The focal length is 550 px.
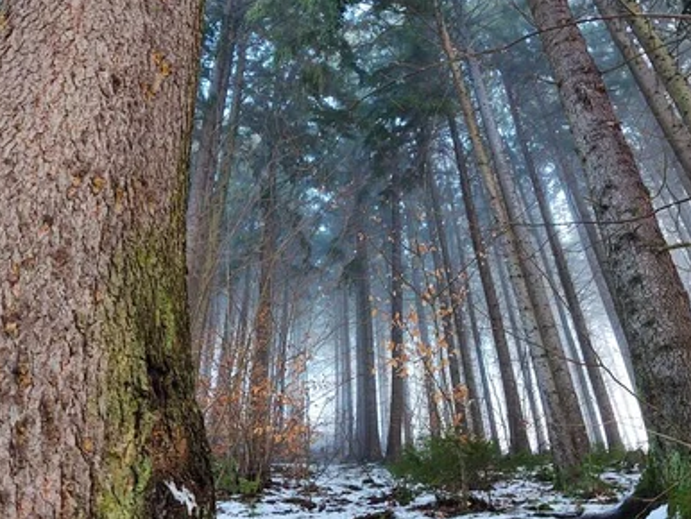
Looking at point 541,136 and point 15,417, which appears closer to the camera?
point 15,417

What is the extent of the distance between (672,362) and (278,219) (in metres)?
6.33

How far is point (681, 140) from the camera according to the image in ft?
21.0

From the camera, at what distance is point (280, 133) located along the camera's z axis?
29.7 ft

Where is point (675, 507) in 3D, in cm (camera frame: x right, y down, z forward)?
(168, 125, 297)

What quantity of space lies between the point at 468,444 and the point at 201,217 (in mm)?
4579

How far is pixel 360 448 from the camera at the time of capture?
14939 millimetres

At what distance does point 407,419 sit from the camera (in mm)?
18262

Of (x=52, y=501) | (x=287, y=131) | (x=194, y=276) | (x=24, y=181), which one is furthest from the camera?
(x=287, y=131)

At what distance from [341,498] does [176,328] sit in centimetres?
528

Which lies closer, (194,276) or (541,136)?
(194,276)

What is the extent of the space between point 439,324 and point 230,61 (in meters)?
7.79

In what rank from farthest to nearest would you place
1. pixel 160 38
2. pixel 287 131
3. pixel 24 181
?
pixel 287 131, pixel 160 38, pixel 24 181

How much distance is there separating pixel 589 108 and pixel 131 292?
3668mm

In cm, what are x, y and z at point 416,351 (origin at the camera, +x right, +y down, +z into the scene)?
(85, 110, 682)

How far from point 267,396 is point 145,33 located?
19.1 feet

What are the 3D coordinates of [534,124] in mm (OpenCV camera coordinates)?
(6336, -4589, 18301)

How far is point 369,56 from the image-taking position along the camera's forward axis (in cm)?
1616

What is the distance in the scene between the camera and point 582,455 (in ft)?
21.4

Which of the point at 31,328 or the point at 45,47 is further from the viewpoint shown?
the point at 45,47

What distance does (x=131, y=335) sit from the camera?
1413mm

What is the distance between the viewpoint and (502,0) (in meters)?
15.7

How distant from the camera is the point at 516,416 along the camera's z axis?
35.0ft
